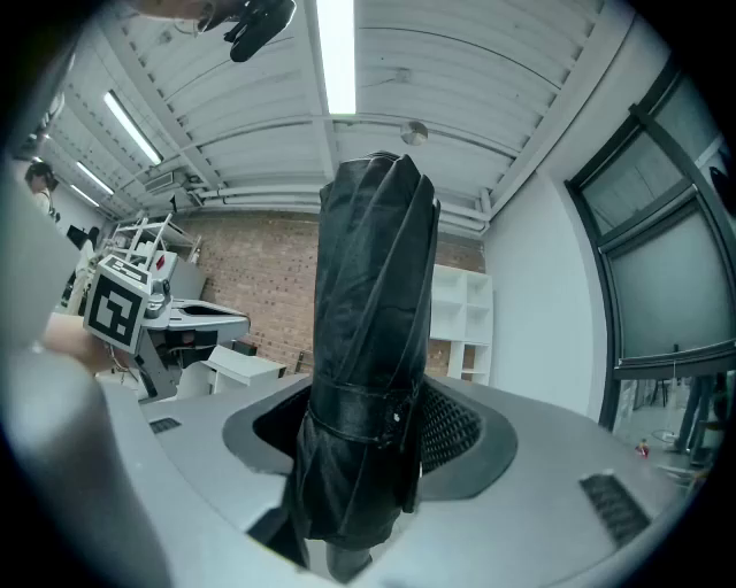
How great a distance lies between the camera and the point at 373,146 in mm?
1412

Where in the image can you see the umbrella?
(374, 343)

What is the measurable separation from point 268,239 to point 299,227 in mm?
409

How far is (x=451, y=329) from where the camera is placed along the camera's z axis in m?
1.535

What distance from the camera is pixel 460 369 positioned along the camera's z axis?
1.251 meters

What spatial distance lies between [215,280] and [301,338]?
1.385 meters

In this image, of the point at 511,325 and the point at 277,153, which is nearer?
the point at 511,325

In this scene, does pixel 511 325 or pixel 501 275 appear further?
pixel 501 275

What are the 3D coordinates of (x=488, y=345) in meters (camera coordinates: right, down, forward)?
(1.036, 0.468, 1.299)

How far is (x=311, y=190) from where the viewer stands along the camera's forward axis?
160.0 cm

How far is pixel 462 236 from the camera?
6.329ft

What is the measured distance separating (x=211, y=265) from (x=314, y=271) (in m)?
1.489

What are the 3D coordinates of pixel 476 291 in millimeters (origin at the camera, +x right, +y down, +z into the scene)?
(1076, -1, 1568)

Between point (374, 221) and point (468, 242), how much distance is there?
2.275 meters

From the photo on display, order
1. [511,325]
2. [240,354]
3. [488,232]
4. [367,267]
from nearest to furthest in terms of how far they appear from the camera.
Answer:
[367,267], [511,325], [240,354], [488,232]

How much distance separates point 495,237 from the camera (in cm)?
162.4

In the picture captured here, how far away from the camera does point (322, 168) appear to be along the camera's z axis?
170.1 cm

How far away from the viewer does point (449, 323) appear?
1576mm
